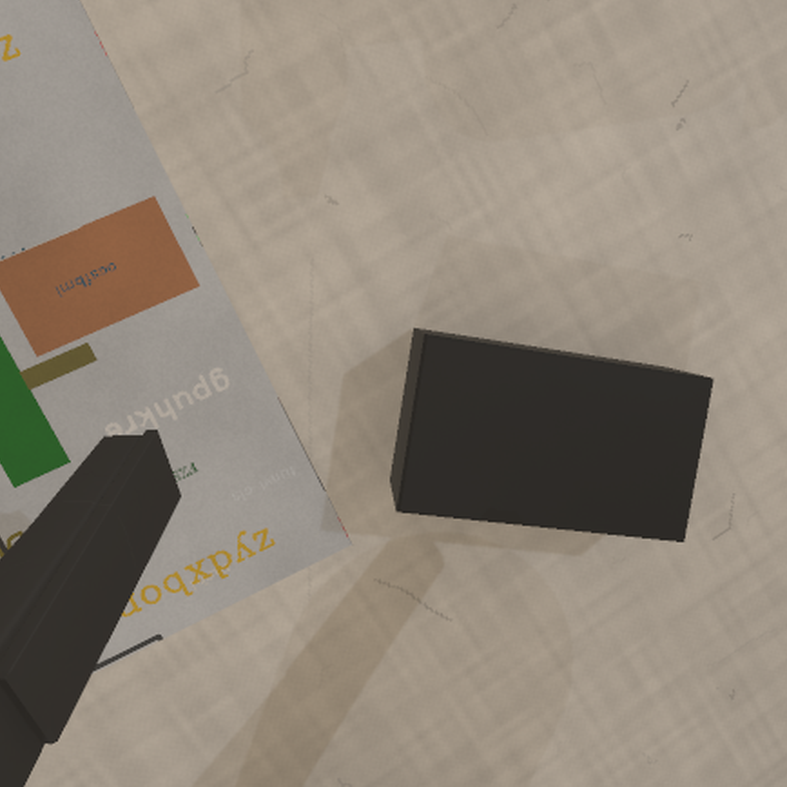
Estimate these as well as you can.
Operator: The distance from the gripper fingertips to the box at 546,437 is what?
a) 6 centimeters
b) 1 centimeter
c) 3 centimeters
d) 2 centimeters
Robot: a) 6 centimeters
Operator: Is the point at 597,122 leftward or rightward of the gripper?
a) left
b) right
Robot: b) right
Operator: Along the line the hand is pointing, how far ahead of the fingertips does the point at 777,644 lie?
a) 5 centimeters
b) 3 centimeters
c) 8 centimeters
Robot: a) 5 centimeters
Operator: What's the camera depth reading for the point at 597,122?
a) 2 centimeters
b) 10 centimeters
c) 5 centimeters
d) 19 centimeters
Robot: d) 19 centimeters
Operator: Left or right: which way must the jaws travel to line up with the point at 265,341?
a) left
b) right
Robot: a) left
Operator: In the approach direction, what's the distance between the fingertips and the point at 265,341?
a) 7 centimeters
b) 13 centimeters
Robot: a) 7 centimeters
